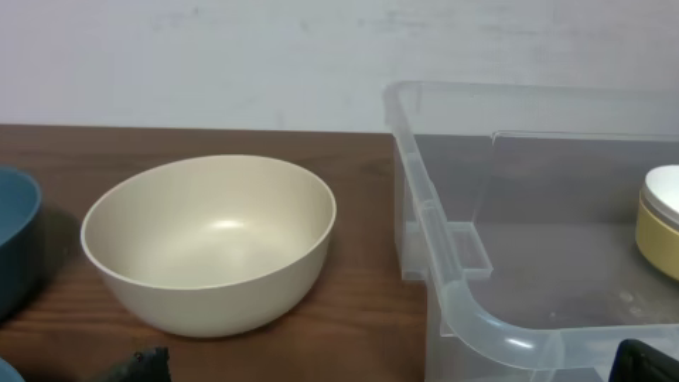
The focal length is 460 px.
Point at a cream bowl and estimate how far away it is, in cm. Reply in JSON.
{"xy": [210, 244], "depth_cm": 36.9}
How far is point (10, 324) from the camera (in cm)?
29.7
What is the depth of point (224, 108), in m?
0.578
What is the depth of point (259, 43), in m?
0.540
